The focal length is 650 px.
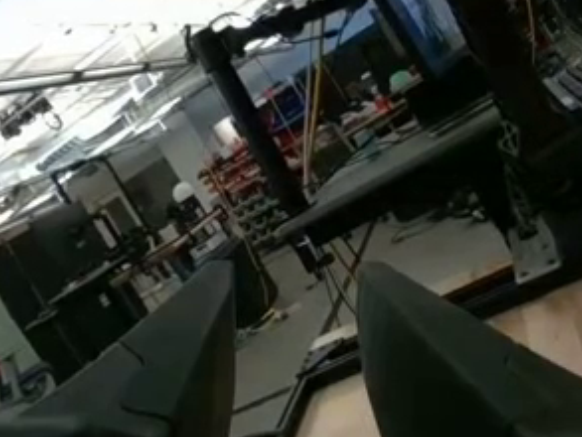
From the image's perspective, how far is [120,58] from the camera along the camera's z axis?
5.114m

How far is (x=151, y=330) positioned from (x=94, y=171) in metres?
5.279

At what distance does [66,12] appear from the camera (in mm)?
4519

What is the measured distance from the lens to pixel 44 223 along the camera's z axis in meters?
4.773

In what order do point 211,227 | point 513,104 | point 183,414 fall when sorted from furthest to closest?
point 211,227, point 513,104, point 183,414

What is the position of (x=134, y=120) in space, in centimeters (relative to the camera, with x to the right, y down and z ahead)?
(-133.8, -83.3, 532.1)

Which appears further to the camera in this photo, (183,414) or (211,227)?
(211,227)

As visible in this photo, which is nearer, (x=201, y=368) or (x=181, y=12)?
(x=201, y=368)

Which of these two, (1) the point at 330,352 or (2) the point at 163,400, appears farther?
(1) the point at 330,352

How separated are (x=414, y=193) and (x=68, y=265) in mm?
4100

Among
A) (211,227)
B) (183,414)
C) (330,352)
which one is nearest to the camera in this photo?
(183,414)

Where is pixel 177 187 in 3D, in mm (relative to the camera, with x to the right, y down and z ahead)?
(-927, -252, 5153)

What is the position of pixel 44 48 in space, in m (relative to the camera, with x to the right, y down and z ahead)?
(-1.884, -1.294, 4.688)

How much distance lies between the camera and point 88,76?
503.2cm

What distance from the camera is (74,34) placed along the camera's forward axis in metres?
4.750

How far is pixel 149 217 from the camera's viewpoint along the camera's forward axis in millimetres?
5040

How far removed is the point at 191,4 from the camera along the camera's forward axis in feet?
16.665

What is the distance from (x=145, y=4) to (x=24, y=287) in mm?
2355

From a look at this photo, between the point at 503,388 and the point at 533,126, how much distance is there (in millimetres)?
649

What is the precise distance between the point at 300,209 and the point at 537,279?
0.507m

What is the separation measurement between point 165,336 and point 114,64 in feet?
17.600

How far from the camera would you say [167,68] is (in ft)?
17.532

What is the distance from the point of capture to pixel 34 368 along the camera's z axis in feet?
14.787
